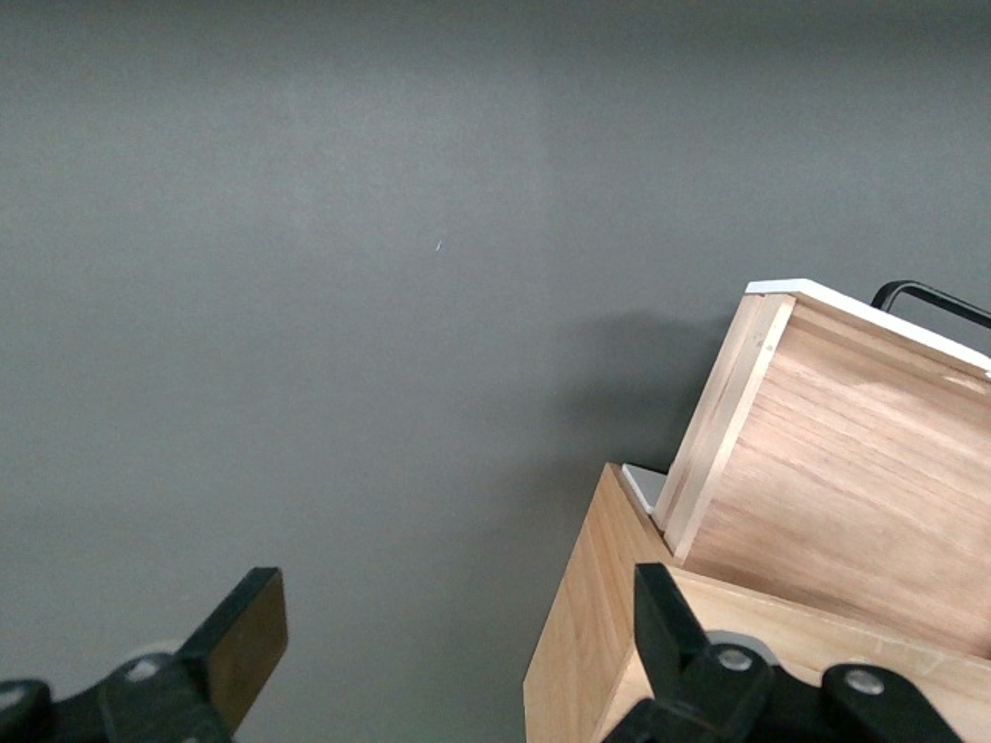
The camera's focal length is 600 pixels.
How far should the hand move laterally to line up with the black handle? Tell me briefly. Approximately 29.5 cm to the right.
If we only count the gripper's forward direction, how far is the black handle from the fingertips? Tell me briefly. 25.3 cm more.
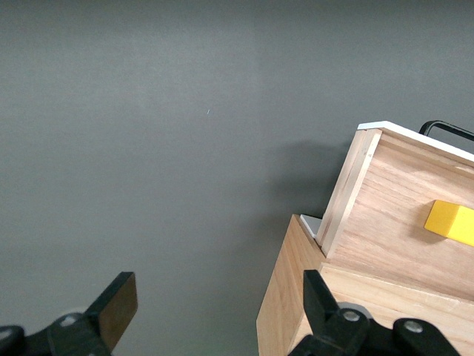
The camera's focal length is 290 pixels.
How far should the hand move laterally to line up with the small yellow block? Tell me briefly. Approximately 30.9 cm to the right.
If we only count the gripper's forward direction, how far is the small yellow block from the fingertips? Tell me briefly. 23.6 cm more.
